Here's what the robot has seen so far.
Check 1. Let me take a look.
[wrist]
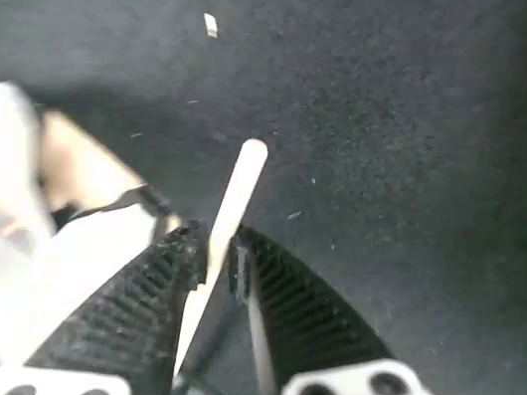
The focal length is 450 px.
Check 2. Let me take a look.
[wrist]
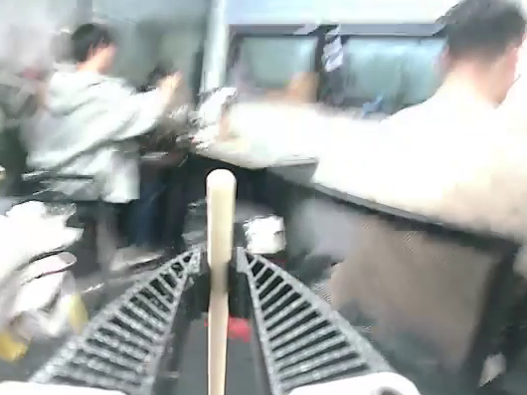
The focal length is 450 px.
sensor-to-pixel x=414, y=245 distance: 74 cm
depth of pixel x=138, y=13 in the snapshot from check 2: 304 cm
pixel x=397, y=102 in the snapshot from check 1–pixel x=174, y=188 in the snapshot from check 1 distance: 8 cm
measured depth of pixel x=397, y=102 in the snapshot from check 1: 14 cm
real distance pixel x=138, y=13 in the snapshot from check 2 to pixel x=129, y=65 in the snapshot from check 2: 36 cm
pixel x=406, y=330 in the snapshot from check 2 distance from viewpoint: 79 cm
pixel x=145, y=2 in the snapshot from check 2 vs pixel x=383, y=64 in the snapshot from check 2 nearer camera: pixel x=383, y=64 in the snapshot from check 2
